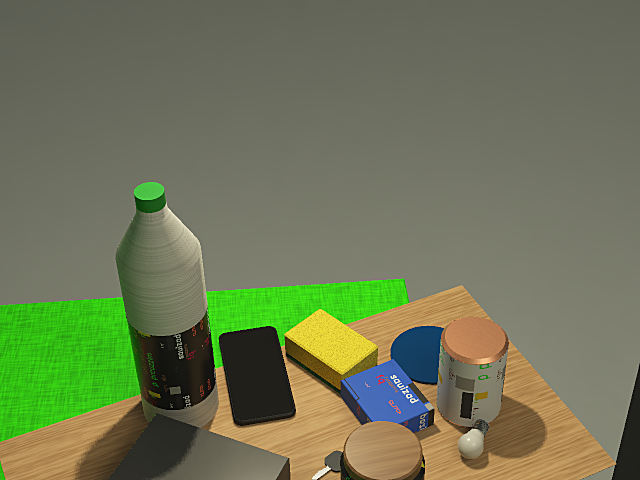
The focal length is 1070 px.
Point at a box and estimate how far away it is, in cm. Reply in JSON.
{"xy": [387, 397], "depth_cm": 121.1}
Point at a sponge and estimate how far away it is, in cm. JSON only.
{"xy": [329, 349], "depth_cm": 126.0}
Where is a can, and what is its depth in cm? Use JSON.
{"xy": [471, 370], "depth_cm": 114.9}
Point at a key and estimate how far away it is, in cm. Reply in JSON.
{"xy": [330, 464], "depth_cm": 117.2}
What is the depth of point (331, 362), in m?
1.244
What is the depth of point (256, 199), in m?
2.890
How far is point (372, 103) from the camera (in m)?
3.256
